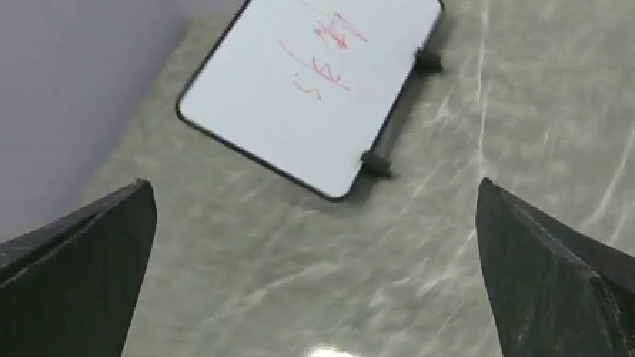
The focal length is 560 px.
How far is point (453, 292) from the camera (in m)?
0.493
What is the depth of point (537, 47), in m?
0.620
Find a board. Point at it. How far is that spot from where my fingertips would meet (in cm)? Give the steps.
Where the fingertips would meet: at (312, 198), depth: about 14.9 cm
Board: at (310, 62), depth: about 62.5 cm
Forward = object depth - fingertip depth = 62.5 - 14.9 = 47.6 cm
Right of the fingertips: about -1.9 cm
Down from the fingertips: about -9.2 cm
Straight-line distance = sqrt(forward^2 + right^2 + down^2) = sqrt(47.6^2 + (-1.9)^2 + (-9.2)^2) = 48.5 cm
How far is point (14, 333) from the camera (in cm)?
8.5
